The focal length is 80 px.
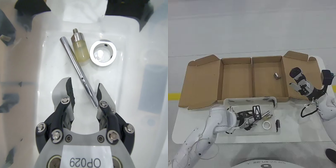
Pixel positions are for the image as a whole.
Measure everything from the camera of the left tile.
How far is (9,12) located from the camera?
0.090 m

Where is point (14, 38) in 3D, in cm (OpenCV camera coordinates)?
(-10.3, -6.7, 10.6)

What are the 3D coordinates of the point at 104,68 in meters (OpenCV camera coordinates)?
(0.042, -0.031, 0.154)

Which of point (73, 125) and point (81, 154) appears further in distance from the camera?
point (73, 125)

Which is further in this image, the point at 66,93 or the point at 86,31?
the point at 86,31

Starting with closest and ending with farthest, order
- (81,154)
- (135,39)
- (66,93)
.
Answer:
(81,154), (66,93), (135,39)

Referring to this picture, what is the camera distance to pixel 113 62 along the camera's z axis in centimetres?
15.2

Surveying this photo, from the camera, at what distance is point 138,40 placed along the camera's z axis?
0.142m

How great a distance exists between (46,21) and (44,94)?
0.514ft

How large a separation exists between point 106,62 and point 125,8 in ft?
0.253

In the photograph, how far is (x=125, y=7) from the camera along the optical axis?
3.64 inches

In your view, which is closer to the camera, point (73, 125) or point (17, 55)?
point (17, 55)

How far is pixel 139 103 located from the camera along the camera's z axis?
0.152 m

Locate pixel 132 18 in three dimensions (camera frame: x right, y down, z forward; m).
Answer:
(0.073, -0.098, 0.108)

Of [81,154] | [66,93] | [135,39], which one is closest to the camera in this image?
[81,154]

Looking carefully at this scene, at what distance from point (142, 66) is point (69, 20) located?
179mm

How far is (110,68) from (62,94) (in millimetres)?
108

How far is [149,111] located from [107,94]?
0.397 ft

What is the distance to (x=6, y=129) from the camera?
107 millimetres

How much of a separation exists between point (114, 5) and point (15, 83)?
0.602ft

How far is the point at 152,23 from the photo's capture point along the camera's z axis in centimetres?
8.8

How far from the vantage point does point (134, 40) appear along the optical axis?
5.69 inches

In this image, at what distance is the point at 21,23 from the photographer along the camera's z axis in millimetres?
113
